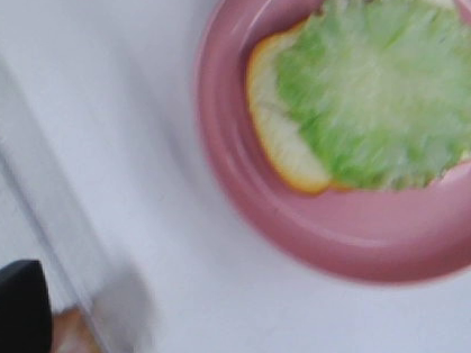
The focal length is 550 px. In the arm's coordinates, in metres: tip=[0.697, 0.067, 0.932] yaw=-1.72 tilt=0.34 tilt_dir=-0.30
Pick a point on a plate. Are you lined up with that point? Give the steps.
Plate: pixel (415, 235)
Where the gripper would land: (245, 197)
Offset right in the picture ≈ 0.100 m
Offset up in the picture ≈ -0.022 m
Picture right, in the arm's axes = (cos(yaw), sin(yaw)) = (cos(-1.72), sin(-1.72)) = (-0.149, -0.989)
Picture up, in the arm's axes = (-sin(yaw), cos(yaw)) = (0.989, -0.149)
Move = offset right × picture right + offset up × picture up = 0.100 × (-0.149, -0.989) + (-0.022) × (0.989, -0.149) = (-0.037, -0.096) m
New position = tip + move = (0.697, 0.067) + (-0.037, -0.096) = (0.660, -0.029) m
Distance to move = √((-0.037)² + (-0.096)²) = 0.103 m
Lined up (within 0.02 m)? 0.103 ≥ 0.02, so no
